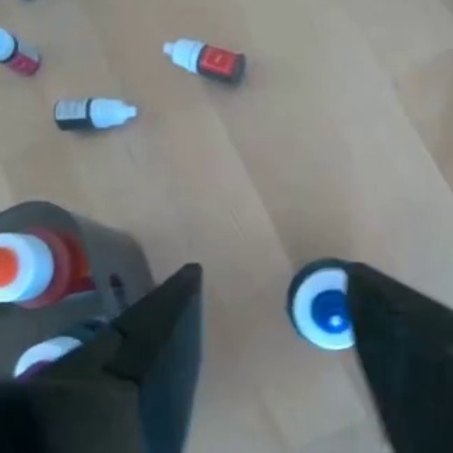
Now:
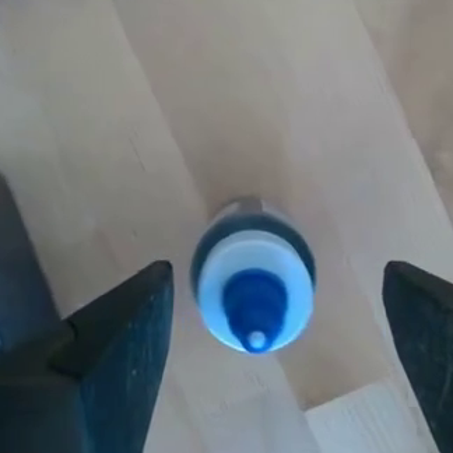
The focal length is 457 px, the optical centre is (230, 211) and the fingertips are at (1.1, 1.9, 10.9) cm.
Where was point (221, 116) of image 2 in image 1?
[302, 193]
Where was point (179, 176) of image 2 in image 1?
[270, 239]
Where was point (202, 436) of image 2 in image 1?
out of view
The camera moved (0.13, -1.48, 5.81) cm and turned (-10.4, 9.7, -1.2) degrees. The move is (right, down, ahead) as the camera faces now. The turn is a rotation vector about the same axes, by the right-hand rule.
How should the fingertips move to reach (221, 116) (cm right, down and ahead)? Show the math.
In image 1: (302, 193)
Lens distortion: small
Without the rotation = (302, 193) rotated by (10.4, -9.7, 1.2) degrees = (226, 110)
Parallax in y = 110 - 116 = -6 px, too small to triangulate
Estimated depth ≈ 19.6 cm
Right of the camera = (x - centre x) × depth / focal length = (221 - 230) × 19.6 / 457 = -0.4 cm
Down from the camera = (y - centre y) × depth / focal length = (116 - 211) × 19.6 / 457 = -4.1 cm
Offset = (right, down, depth) - fingertips = (-0.4, -4.1, 19.6) - (1.1, 1.9, 10.9) = (-1.5, -6.0, 8.7) cm
Between the fingers? no
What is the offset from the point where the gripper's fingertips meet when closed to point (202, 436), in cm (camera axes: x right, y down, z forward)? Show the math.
In image 1: out of view, so can't triangulate
Estimated depth ≈ 20.9 cm
Right of the camera = (x - centre x) × depth / focal length = (202 - 230) × 20.9 / 457 = -1.3 cm
Down from the camera = (y - centre y) × depth / focal length = (436 - 211) × 20.9 / 457 = 10.3 cm
Offset = (right, down, depth) - fingertips = (-1.3, 10.3, 20.9) - (1.1, 1.9, 10.9) = (-2.4, 8.4, 10.0) cm
Between the fingers? no
